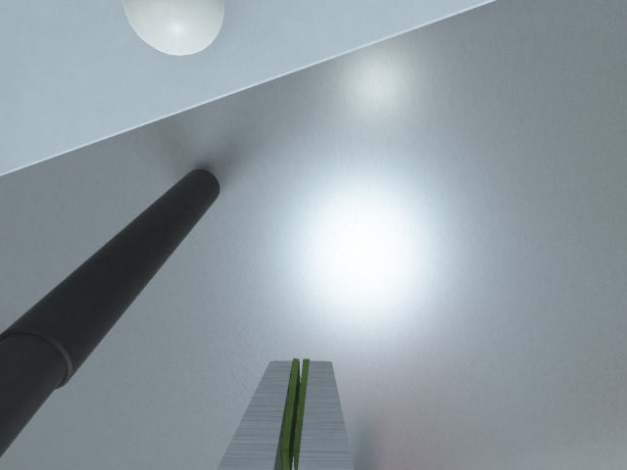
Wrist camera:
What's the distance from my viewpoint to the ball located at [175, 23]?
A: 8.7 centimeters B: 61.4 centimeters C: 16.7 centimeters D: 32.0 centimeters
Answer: D
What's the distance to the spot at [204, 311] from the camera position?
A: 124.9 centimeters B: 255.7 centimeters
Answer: A
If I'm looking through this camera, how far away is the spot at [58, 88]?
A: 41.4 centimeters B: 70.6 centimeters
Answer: A
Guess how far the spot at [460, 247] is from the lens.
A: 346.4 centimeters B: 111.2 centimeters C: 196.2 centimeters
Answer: B
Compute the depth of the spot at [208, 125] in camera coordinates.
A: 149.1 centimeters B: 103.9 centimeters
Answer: B
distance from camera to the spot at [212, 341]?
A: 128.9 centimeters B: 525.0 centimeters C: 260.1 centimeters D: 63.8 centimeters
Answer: A
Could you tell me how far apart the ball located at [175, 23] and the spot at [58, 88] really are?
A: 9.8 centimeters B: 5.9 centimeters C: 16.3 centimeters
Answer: C
